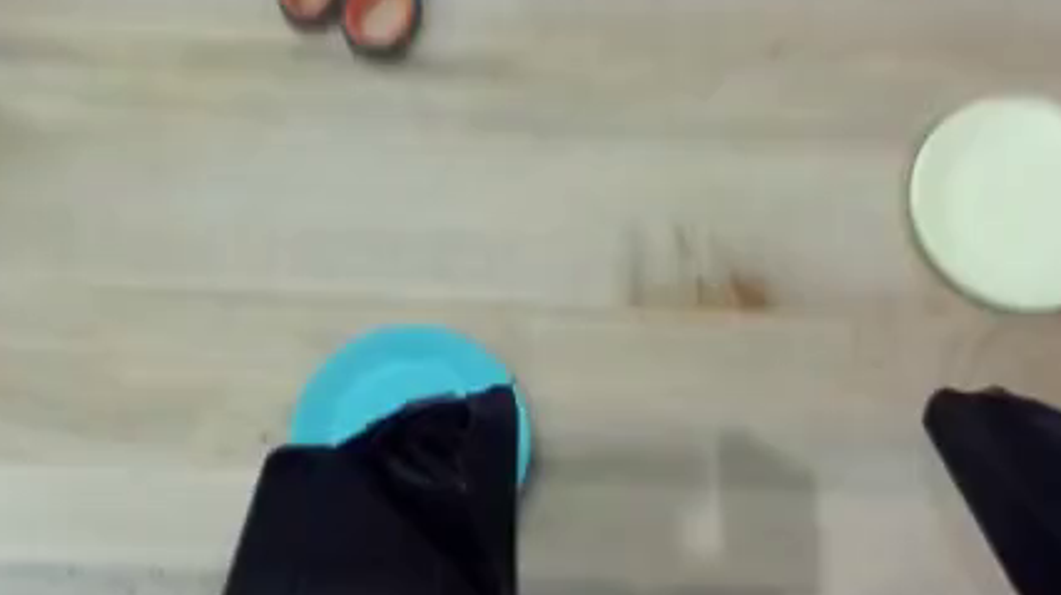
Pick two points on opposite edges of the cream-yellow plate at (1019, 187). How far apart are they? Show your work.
True size: about 11.4 cm
Edges: (1023, 98), (1023, 309)
Size in pixels = 309 - 98 = 211 px
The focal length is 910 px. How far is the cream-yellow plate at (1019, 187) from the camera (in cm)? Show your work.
Distance = focal length * true size / size in pixels = 910 * 11.4 / 211 = 49.2 cm
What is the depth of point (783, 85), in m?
0.48
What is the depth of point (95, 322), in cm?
45.4
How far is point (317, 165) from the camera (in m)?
0.47
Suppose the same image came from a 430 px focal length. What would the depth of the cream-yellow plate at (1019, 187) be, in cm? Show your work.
Distance = focal length * true size / size in pixels = 430 * 11.4 / 211 = 23.2 cm
